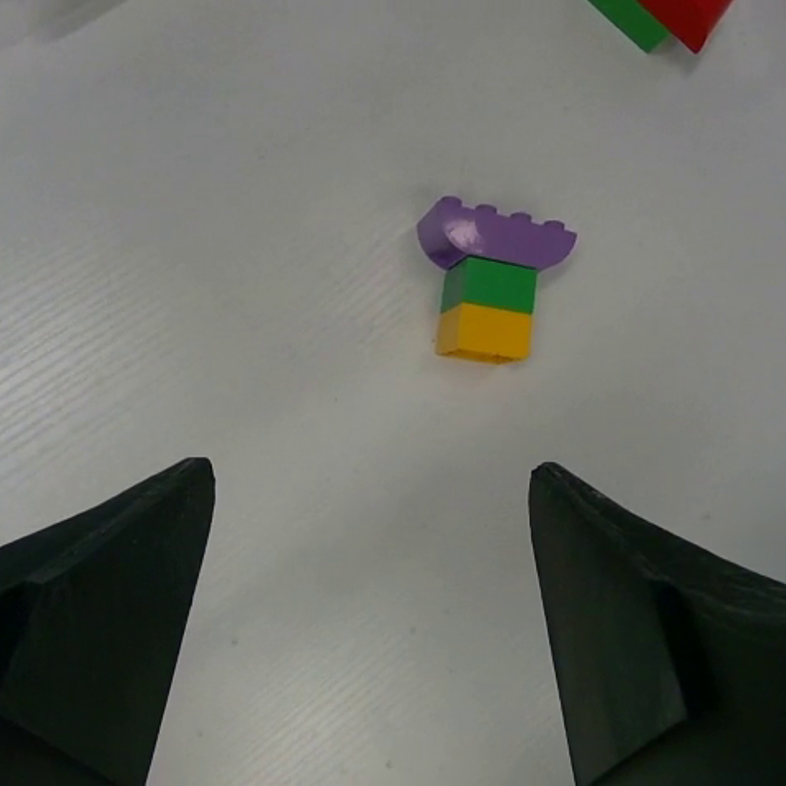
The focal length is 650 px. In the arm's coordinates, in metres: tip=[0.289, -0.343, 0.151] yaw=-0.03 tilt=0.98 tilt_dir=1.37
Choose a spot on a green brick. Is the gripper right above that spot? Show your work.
Green brick: at (500, 285)
Spot straight below the gripper: (300, 463)
Error right in the image ~ 0.076 m
Error up in the image ~ 0.074 m
Image right, in the arm's axes = (cos(yaw), sin(yaw)) = (cos(-0.03), sin(-0.03)) = (1.000, -0.030)
Image up, in the arm's axes = (-sin(yaw), cos(yaw)) = (0.030, 1.000)
Move = error right * image right + error up * image up = 0.076 * (1.000, -0.030) + 0.074 * (0.030, 1.000) = (0.078, 0.072) m
Goal = tip + move = (0.289, -0.343) + (0.078, 0.072) = (0.367, -0.271) m
Length of the move = sqrt(0.078**2 + 0.072**2) = 0.106 m
Lined up (within 0.02 m)? 0.106 >= 0.02, so no
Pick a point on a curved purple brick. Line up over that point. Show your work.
Curved purple brick: at (456, 231)
Spot straight below the gripper: (300, 463)
Error right in the image ~ 0.057 m
Error up in the image ~ 0.095 m
Image right, in the arm's axes = (cos(yaw), sin(yaw)) = (cos(-0.03), sin(-0.03)) = (1.000, -0.030)
Image up, in the arm's axes = (-sin(yaw), cos(yaw)) = (0.030, 1.000)
Move = error right * image right + error up * image up = 0.057 * (1.000, -0.030) + 0.095 * (0.030, 1.000) = (0.060, 0.093) m
Goal = tip + move = (0.289, -0.343) + (0.060, 0.093) = (0.349, -0.250) m
Length of the move = sqrt(0.060**2 + 0.093**2) = 0.111 m
Lined up already (within 0.02 m)? 0.111 >= 0.02, so no
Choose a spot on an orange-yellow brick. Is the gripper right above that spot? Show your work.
Orange-yellow brick: at (474, 332)
Spot straight below the gripper: (300, 463)
Error right in the image ~ 0.065 m
Error up in the image ~ 0.054 m
Image right, in the arm's axes = (cos(yaw), sin(yaw)) = (cos(-0.03), sin(-0.03)) = (1.000, -0.030)
Image up, in the arm's axes = (-sin(yaw), cos(yaw)) = (0.030, 1.000)
Move = error right * image right + error up * image up = 0.065 * (1.000, -0.030) + 0.054 * (0.030, 1.000) = (0.067, 0.052) m
Goal = tip + move = (0.289, -0.343) + (0.067, 0.052) = (0.356, -0.291) m
Length of the move = sqrt(0.067**2 + 0.052**2) = 0.085 m
Lined up (within 0.02 m)? 0.085 >= 0.02, so no
